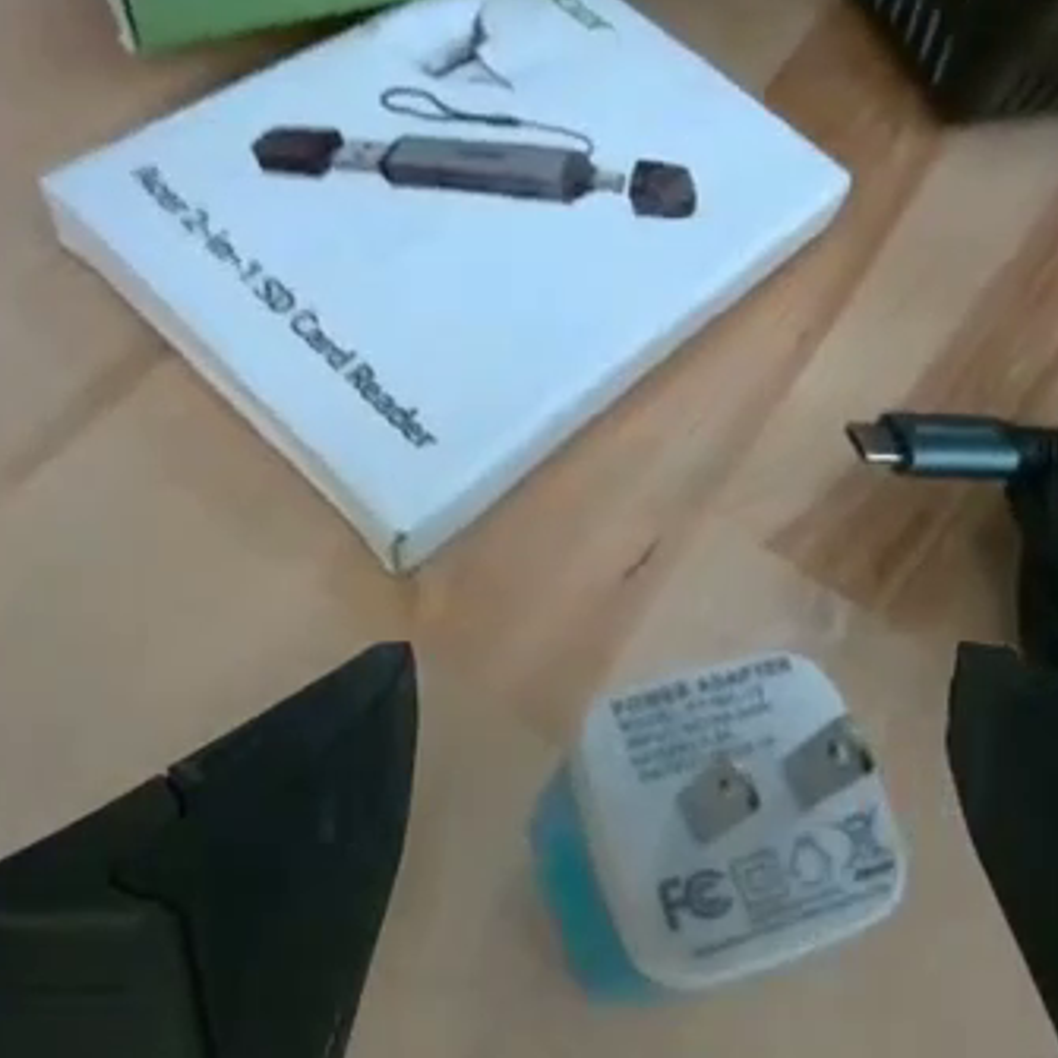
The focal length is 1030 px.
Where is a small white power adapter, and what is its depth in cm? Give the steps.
Pixel: (715, 832)
Opposite edges: (664, 680), (754, 970)
Apparent size = sqrt((754 - 664)^2 + (970 - 680)^2) = 304 px
Real size: about 3.1 cm
Depth = focal length * real size / apparent size = 1030 * 3.1 / 304 = 10.5 cm
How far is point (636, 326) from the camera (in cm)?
17.2
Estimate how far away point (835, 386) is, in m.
0.191
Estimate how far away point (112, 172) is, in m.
0.164
